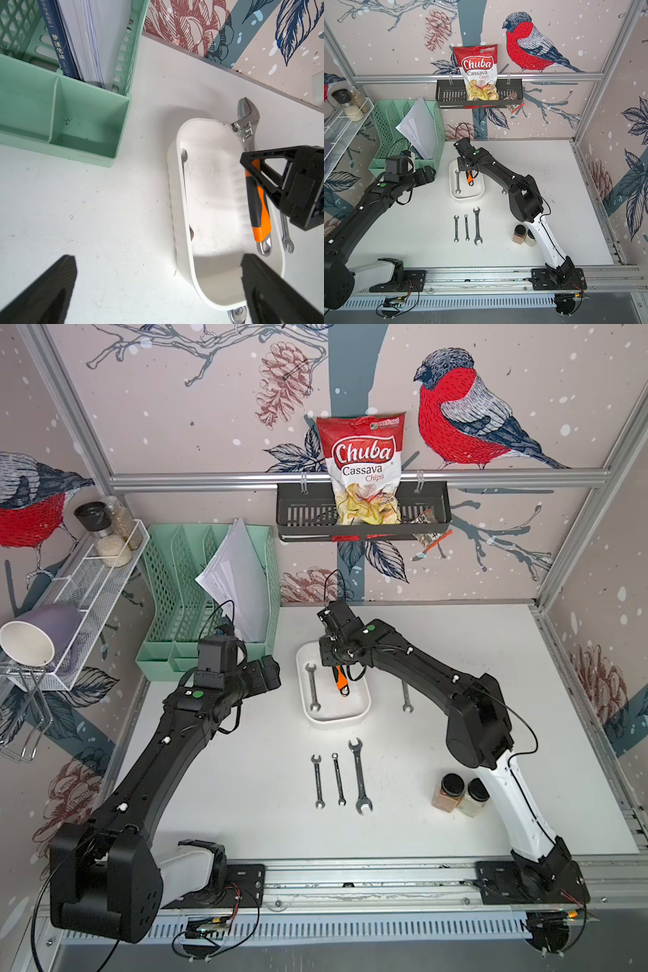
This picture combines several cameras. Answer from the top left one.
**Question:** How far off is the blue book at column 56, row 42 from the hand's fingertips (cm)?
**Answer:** 19.9 centimetres

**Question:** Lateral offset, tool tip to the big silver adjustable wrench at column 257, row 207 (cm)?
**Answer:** Right 12.7 centimetres

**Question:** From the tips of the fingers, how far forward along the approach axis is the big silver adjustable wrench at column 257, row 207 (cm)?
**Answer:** 12.1 centimetres

